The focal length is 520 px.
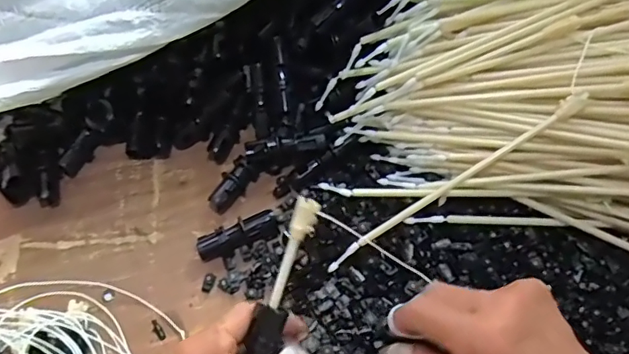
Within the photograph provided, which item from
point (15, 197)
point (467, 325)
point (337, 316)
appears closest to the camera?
point (467, 325)

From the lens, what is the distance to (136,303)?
0.414m

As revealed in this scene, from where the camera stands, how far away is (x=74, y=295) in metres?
0.406

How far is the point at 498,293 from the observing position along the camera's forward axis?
0.289 meters

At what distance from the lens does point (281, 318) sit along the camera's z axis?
32.2cm

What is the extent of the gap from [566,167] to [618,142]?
39 millimetres

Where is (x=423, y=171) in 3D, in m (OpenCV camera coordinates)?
(0.089, -0.005, 0.430)

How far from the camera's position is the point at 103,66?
397mm

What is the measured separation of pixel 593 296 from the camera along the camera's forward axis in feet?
1.271

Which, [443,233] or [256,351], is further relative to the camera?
[443,233]

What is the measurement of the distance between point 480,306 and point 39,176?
36.5 centimetres

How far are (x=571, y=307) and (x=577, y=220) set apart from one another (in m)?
0.070

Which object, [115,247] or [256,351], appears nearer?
[256,351]

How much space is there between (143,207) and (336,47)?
0.709 feet

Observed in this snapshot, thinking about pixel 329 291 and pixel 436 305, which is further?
pixel 329 291

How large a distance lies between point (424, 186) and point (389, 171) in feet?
0.107

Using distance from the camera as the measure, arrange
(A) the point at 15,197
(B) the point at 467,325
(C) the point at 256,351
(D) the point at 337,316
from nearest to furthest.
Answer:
(B) the point at 467,325
(C) the point at 256,351
(D) the point at 337,316
(A) the point at 15,197

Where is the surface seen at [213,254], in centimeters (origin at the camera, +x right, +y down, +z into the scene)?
(-8.0, 6.1, 41.6)

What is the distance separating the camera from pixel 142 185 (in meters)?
0.460

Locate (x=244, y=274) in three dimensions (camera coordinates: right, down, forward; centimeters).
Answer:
(-5.7, 7.9, 42.2)

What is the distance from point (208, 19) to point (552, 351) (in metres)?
0.317

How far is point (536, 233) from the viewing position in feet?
1.367

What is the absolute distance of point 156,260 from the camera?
431 mm
